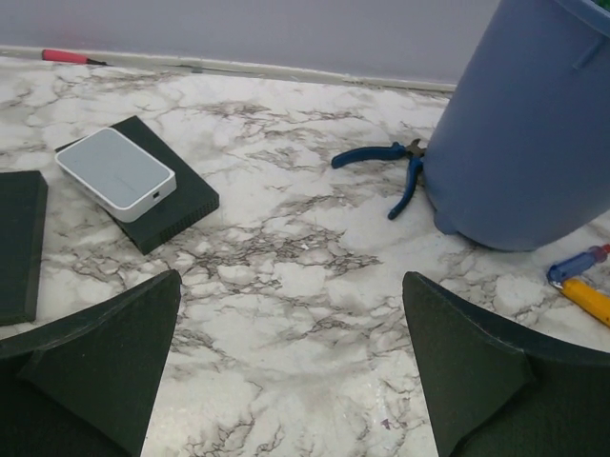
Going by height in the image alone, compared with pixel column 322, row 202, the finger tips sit lower.
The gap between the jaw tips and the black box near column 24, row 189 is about 36 cm.
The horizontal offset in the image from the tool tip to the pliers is 13 cm right.
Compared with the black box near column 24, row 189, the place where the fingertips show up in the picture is lower.
